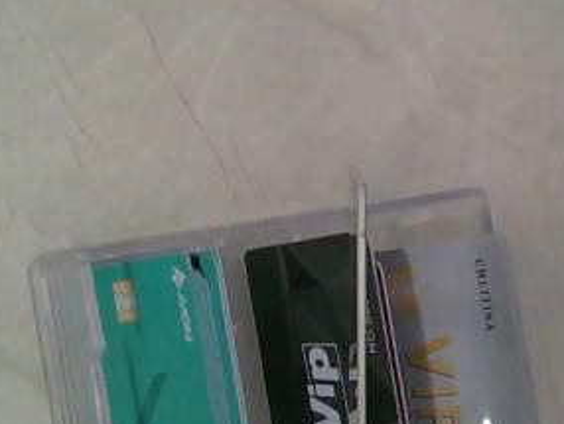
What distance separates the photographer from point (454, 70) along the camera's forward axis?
0.260 m

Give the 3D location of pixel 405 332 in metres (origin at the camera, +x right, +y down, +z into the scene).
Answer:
(0.031, 0.030, 0.192)

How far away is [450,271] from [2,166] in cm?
13.3

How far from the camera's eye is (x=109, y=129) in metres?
0.240

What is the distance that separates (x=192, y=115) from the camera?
0.244 metres

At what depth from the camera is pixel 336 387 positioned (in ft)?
0.648

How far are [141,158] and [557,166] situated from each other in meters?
0.141

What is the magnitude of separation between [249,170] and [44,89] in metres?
0.065

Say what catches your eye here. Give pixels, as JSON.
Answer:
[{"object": "edge-on card", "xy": [361, 314]}]

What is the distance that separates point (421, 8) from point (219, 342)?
0.447 feet

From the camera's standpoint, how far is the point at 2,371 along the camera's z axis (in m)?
0.230

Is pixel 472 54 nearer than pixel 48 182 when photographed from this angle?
No

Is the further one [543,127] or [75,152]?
[543,127]

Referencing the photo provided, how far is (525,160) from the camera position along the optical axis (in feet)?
0.860

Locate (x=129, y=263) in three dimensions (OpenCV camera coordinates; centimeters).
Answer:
(-3.9, 1.3, 20.7)

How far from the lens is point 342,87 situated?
0.253 metres

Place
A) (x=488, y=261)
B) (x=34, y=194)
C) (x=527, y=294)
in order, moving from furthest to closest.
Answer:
1. (x=527, y=294)
2. (x=34, y=194)
3. (x=488, y=261)

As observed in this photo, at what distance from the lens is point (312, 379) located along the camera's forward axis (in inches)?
7.93
